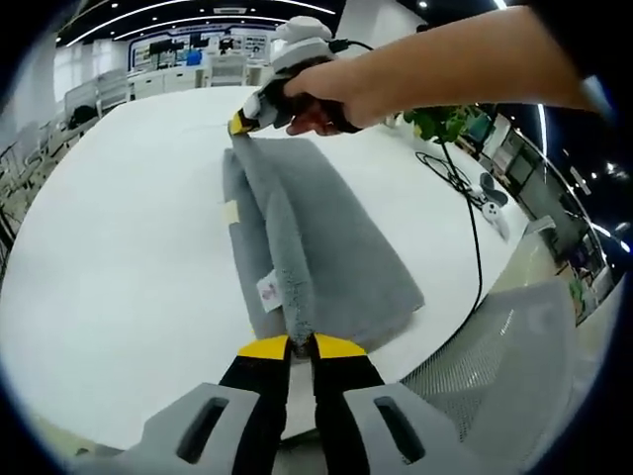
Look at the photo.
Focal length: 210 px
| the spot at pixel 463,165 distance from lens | 83.4 cm |
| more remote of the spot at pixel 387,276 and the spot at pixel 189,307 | the spot at pixel 387,276 |
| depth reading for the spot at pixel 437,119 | 53.9 cm |
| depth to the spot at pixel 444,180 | 54.7 cm |
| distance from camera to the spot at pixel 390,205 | 35.0 cm |
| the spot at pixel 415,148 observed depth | 68.2 cm |
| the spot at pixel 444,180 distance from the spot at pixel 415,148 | 21.3 cm |
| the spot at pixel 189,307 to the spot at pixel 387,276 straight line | 20.9 cm |
